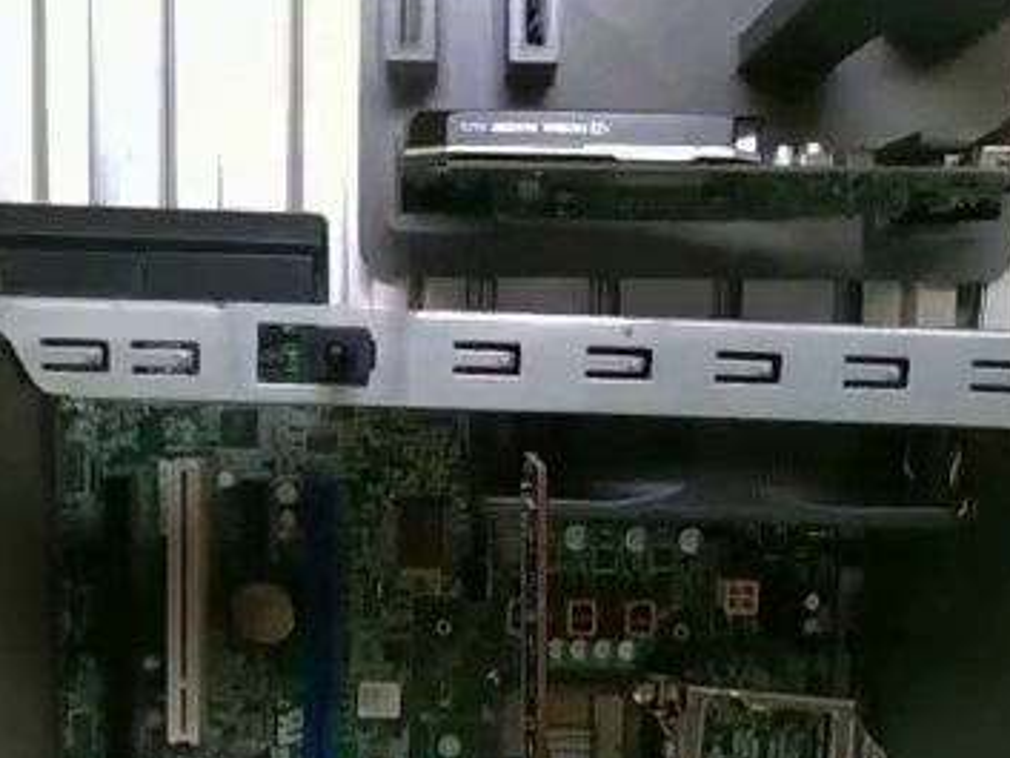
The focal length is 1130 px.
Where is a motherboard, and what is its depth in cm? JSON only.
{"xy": [290, 582], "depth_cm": 35.2}
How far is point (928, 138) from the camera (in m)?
0.349
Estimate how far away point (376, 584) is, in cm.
35.5
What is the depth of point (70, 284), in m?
0.204
